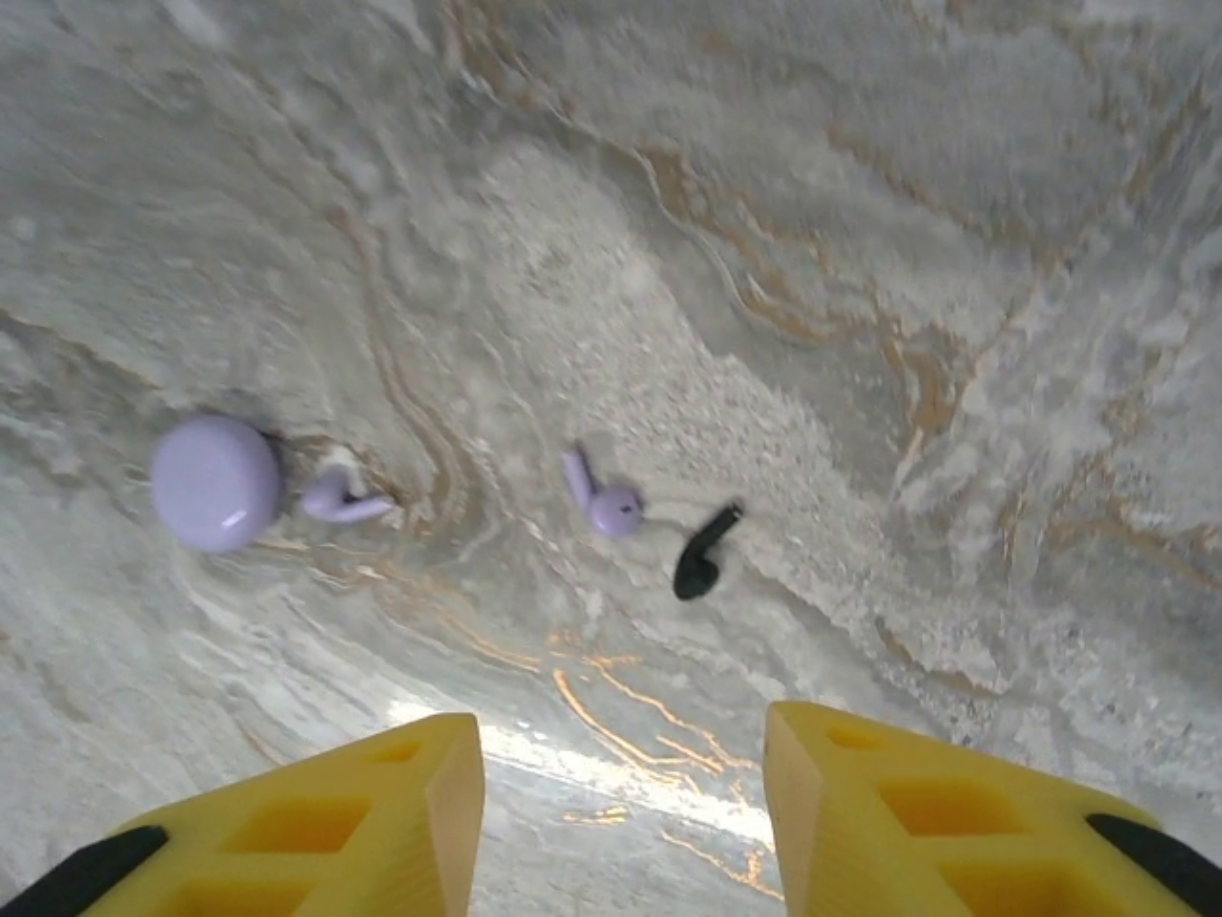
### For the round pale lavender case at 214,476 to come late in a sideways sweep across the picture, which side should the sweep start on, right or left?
right

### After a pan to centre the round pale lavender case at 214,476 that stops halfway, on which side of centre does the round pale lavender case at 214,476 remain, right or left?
left

